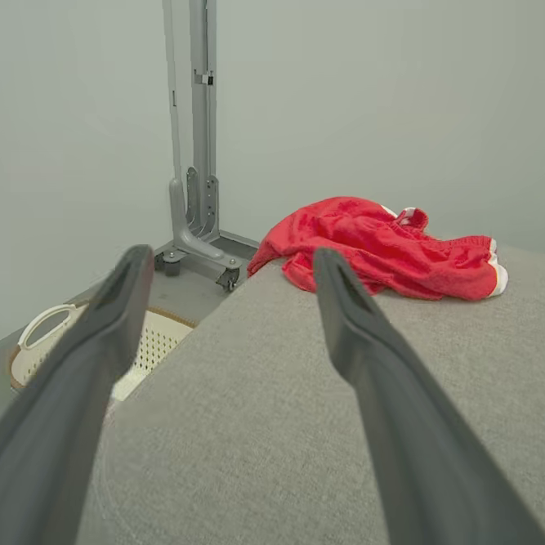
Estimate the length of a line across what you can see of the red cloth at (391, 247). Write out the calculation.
True size ~ 22.5 cm
Edge pixels: (264, 239), (495, 255)
Apparent size = sqrt((495 - 264)**2 + (255 - 239)**2) = 232 px
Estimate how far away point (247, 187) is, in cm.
103.4
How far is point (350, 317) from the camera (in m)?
0.079
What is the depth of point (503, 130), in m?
0.672
